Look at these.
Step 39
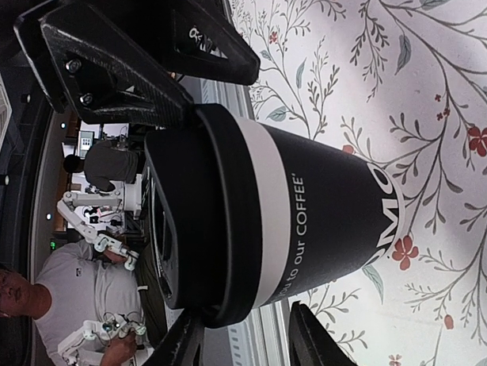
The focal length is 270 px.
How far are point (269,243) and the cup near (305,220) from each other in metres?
0.015
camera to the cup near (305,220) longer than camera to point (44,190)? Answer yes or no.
No.
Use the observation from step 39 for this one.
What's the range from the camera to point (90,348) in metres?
0.749
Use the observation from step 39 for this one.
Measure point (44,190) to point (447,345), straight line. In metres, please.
5.177
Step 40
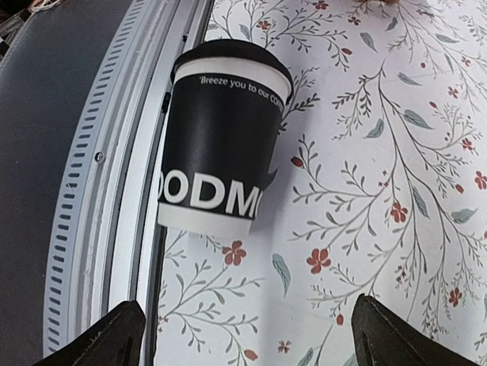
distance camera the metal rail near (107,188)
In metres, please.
0.233
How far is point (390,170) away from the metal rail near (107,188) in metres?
0.250
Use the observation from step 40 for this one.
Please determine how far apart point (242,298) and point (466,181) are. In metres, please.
0.212
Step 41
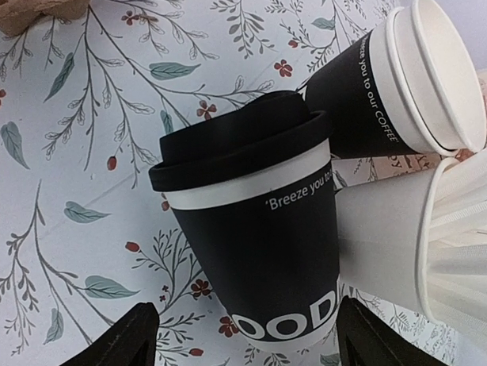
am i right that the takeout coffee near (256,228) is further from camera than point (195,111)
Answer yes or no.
No.
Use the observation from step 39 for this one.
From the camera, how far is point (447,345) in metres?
0.095
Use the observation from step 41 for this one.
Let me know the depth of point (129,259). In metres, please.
0.143
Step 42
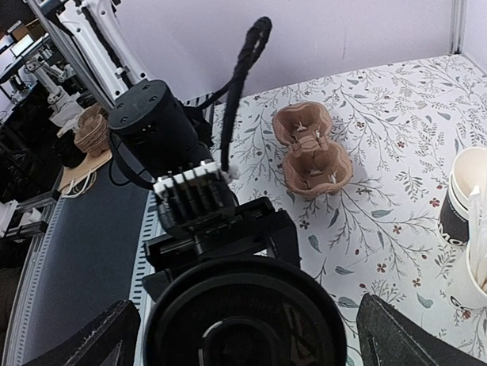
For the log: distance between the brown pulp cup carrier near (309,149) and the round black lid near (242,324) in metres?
0.365
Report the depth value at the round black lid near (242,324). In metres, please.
0.098
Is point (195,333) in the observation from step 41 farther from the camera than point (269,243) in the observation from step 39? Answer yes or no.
Yes.
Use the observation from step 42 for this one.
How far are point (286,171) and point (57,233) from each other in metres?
0.599
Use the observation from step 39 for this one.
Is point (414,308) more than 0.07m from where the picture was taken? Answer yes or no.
Yes.
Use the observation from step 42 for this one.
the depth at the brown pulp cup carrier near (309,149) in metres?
0.429
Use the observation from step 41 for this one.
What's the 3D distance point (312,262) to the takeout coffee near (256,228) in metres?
0.031
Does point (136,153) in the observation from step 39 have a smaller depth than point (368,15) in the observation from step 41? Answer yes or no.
No.
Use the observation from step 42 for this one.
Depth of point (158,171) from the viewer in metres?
0.214
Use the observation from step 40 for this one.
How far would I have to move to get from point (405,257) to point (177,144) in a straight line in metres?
0.181
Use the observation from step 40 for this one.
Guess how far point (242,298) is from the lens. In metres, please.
0.188
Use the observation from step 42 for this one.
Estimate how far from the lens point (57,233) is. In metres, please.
0.587
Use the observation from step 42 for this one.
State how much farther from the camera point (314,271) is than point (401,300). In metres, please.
0.066
